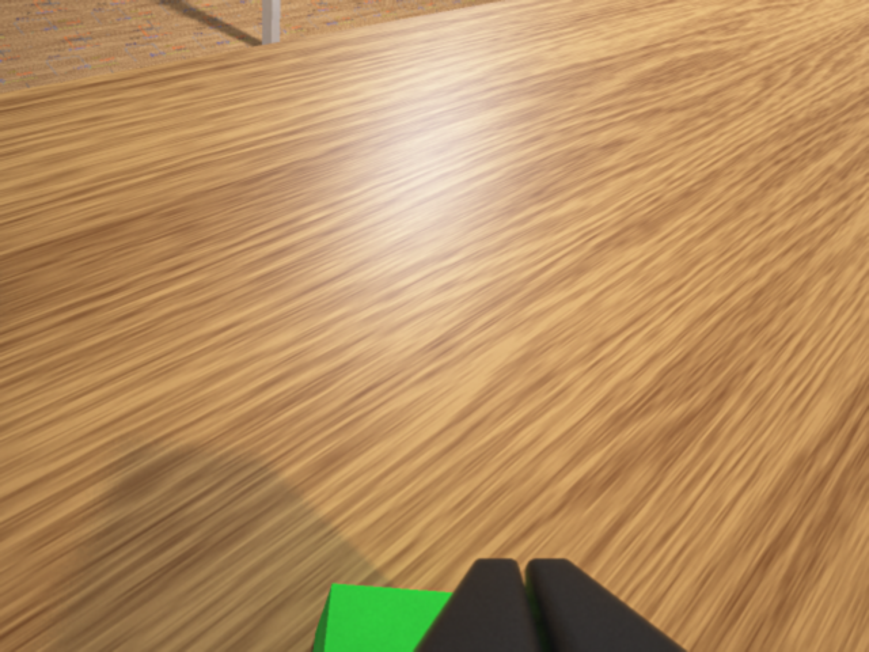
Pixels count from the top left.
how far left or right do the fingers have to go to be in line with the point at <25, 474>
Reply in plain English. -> Approximately 160 mm to the left.
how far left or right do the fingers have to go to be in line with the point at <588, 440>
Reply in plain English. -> Approximately 58 mm to the right.
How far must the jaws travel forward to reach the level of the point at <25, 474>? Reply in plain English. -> 113 mm from the fingertips.
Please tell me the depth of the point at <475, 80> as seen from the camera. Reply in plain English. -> Roughly 453 mm from the viewpoint.
